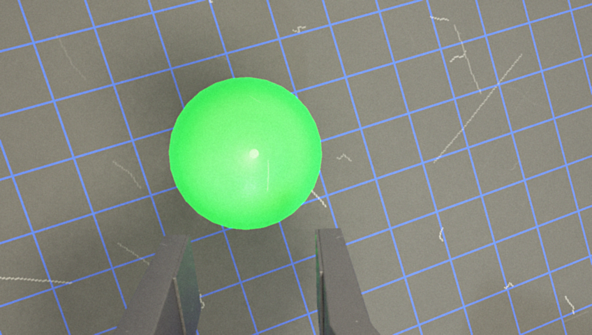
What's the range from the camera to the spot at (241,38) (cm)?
Approximately 20.8 cm.
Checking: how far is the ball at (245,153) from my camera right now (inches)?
Approximately 6.0 in.
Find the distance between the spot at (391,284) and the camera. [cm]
Approximately 22.4 cm.
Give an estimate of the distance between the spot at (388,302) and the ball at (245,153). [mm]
Approximately 115 mm.
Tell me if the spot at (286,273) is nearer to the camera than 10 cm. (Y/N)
N.
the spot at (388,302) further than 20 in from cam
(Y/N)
N.
